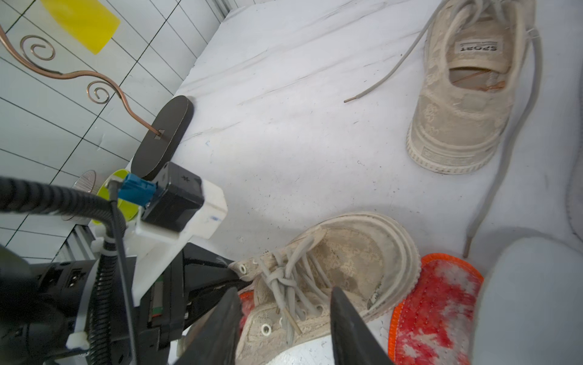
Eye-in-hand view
Please tell me the depth of the point at column 454, row 66 as seen from the camera.
[A] 21.1cm
[B] 12.4cm
A
Which one is closer up, the point at column 393, row 153 or the point at column 277, row 74?
[A] the point at column 393, row 153
[B] the point at column 277, row 74
A
Who is nearer to the camera, the point at column 444, row 306 or the point at column 164, row 290?
[A] the point at column 164, row 290
[B] the point at column 444, row 306
A
The point at column 454, row 66 is how far from the point at column 393, row 153?
[A] 18.7cm
[B] 9.9cm
B
Does the point at column 260, row 244 sit beyond the 12cm mark from the camera?
[A] No
[B] Yes
B
depth of the point at column 444, row 99
[A] 8.5cm
[B] 1.8cm
[C] 18.5cm
[D] 3.9cm
C
